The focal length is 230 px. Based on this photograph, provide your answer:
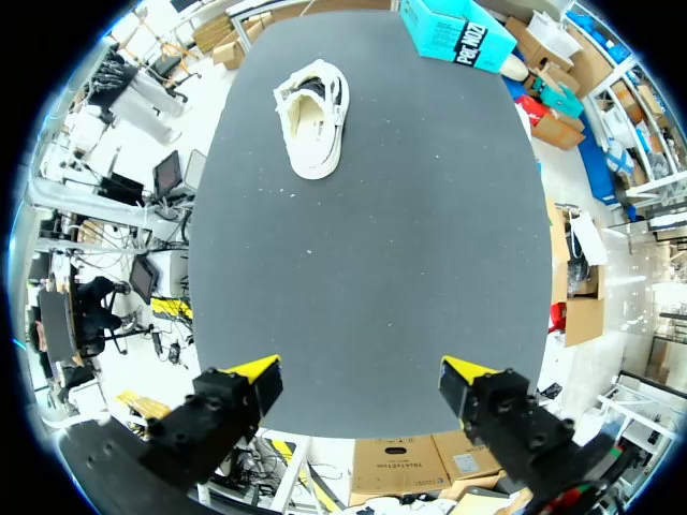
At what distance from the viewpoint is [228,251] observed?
1.097ft

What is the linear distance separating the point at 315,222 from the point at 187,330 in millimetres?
1361

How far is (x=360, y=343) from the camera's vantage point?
1.076 ft

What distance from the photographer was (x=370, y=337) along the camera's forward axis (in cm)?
32.8

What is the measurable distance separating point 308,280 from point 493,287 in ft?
0.971

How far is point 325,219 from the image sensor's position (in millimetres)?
330

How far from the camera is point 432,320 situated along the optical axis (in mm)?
326

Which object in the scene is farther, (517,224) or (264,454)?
(264,454)

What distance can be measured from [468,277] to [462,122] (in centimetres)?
29.8

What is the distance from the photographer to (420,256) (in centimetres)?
32.7

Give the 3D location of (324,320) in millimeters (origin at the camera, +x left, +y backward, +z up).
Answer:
(50, -329, -68)

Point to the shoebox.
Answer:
[456,32]

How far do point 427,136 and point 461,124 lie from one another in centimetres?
8.6

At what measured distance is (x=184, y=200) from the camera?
0.937m

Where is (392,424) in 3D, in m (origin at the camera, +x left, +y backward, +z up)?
(-0.059, -0.326, -0.258)

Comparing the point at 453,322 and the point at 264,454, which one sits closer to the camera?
the point at 453,322

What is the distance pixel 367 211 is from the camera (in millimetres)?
329
